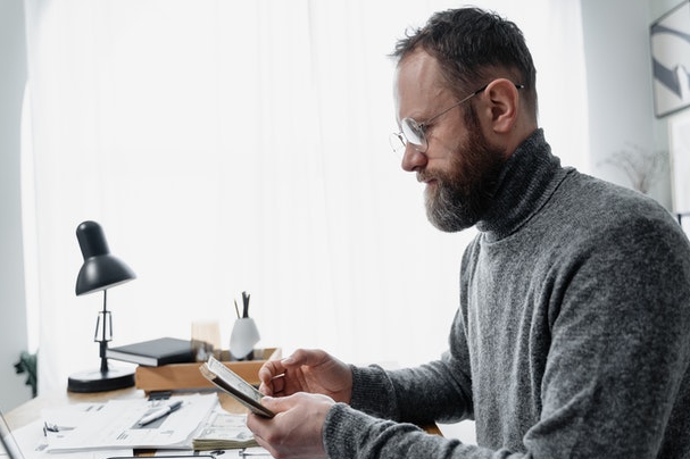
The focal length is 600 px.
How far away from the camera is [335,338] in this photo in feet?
9.17

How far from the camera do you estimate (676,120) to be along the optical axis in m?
2.71

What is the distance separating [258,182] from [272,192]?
8cm

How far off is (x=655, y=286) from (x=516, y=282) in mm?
267

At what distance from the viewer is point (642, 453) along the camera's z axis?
2.13ft

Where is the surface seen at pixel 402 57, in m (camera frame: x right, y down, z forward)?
(0.10, -0.30, 1.05)

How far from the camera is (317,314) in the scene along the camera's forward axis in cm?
280

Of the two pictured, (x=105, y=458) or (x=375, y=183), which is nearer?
(x=105, y=458)

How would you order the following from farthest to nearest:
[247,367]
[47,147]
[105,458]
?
1. [47,147]
2. [247,367]
3. [105,458]

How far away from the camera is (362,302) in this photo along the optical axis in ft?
9.20

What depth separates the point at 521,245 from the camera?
947mm

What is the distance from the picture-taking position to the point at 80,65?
2783 millimetres

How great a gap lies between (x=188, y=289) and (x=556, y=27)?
2156mm

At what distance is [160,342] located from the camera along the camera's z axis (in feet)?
5.56

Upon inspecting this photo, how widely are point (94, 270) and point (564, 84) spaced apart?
7.59ft

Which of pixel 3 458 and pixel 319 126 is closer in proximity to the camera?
pixel 3 458

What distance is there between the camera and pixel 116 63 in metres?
2.80

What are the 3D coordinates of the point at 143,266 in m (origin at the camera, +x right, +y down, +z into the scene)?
(-0.93, 0.17, 2.77)

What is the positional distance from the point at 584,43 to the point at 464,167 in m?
2.35

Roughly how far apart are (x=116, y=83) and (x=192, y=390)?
182cm

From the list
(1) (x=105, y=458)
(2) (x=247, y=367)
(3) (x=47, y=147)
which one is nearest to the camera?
(1) (x=105, y=458)

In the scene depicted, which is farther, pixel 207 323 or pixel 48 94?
pixel 48 94

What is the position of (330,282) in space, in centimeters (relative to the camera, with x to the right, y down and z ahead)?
(-7, 25, 281)
